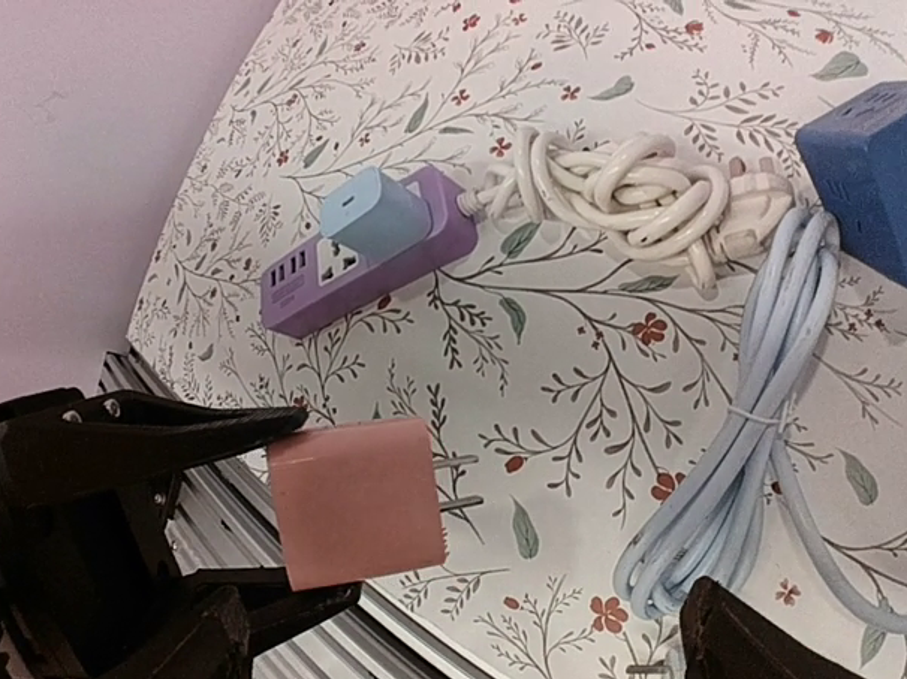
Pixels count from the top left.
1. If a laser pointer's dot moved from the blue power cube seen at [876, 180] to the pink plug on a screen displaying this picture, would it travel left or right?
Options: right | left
left
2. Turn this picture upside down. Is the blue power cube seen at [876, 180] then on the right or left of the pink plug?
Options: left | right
left
